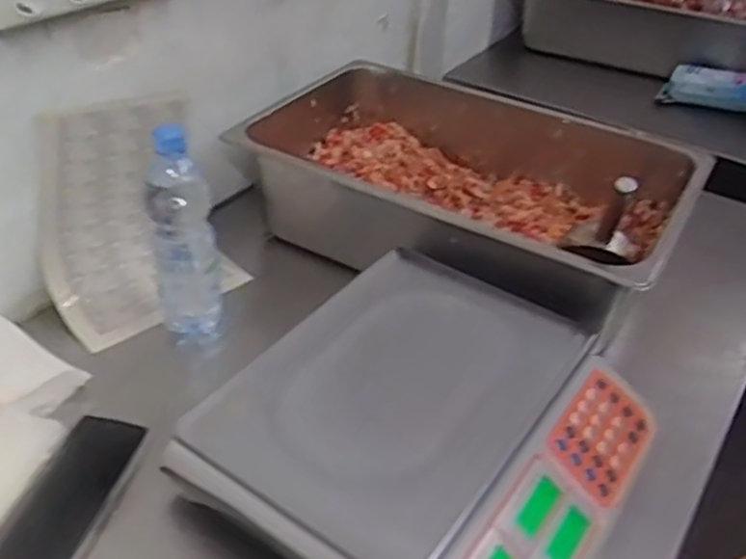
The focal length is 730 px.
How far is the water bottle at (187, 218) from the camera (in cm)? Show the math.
Opposite edges: (168, 123), (198, 337)
Real span ~ 22.9 cm
Span in the image = sqrt((198 - 168)**2 + (337 - 123)**2) = 216 px
Distance from the camera = focal length * real span / span in the image = 730 * 22.9 / 216 = 77.4 cm
